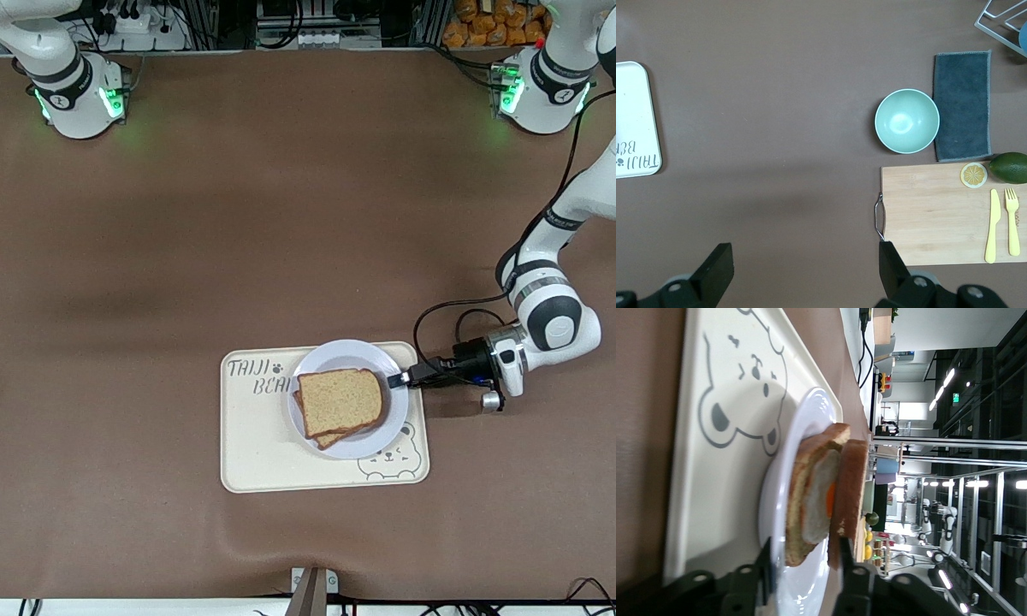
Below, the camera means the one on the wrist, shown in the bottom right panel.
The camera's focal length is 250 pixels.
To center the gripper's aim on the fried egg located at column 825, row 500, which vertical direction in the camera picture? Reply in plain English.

Going by the hand-eye camera, the hand must shift toward the fried egg located at column 825, row 500 up.

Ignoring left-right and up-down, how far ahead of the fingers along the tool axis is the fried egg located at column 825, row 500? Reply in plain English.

To be level with the fried egg located at column 825, row 500, the gripper must still advance 0.03 meters.

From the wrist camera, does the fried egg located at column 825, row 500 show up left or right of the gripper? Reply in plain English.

In this image, the fried egg located at column 825, row 500 sits on the gripper's right.

